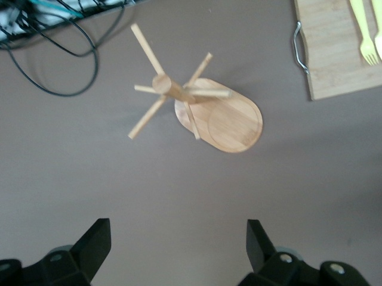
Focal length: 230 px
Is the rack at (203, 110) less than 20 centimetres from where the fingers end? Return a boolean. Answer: False
